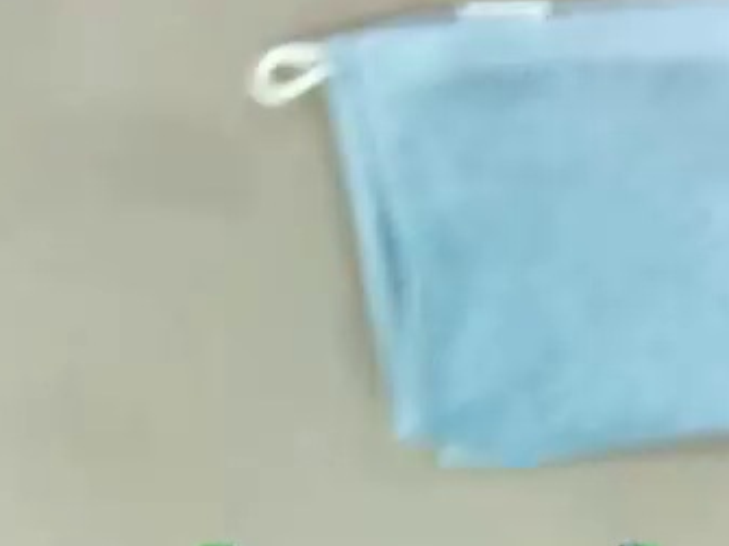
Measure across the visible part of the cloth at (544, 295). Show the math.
Physical size ≈ 18.5 cm
Opposite edges: (505, 2), (566, 457)
Apparent size = sqrt((566 - 505)^2 + (457 - 2)^2) = 459 px
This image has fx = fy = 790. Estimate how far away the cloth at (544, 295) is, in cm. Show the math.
Depth = focal length * physical size / apparent size = 790 * 18.5 / 459 = 31.8 cm
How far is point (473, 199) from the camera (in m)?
0.30
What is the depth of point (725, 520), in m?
0.35
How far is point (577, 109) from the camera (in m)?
0.29
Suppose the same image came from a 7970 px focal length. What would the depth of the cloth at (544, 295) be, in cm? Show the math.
Depth = focal length * physical size / apparent size = 7970 * 18.5 / 459 = 321.2 cm
